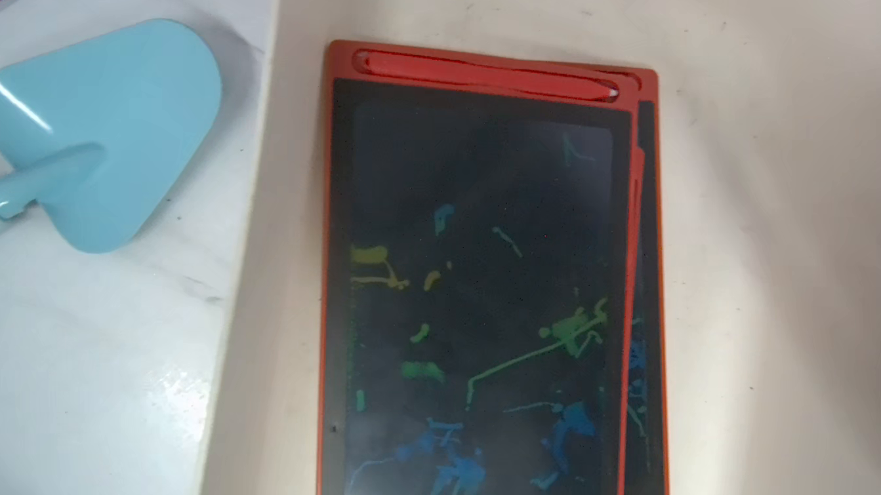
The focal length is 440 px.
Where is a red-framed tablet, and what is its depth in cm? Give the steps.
Pixel: (487, 157)
Edges: (323, 322), (629, 329)
Span in the image = sqrt((629 - 323)**2 + (329 - 322)**2) = 306 px
True span ~ 14.1 cm
Distance = focal length * true span / span in the image = 440 * 14.1 / 306 = 20.3 cm
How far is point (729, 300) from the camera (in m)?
0.242
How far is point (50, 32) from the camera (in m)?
0.175
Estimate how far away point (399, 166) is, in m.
0.193
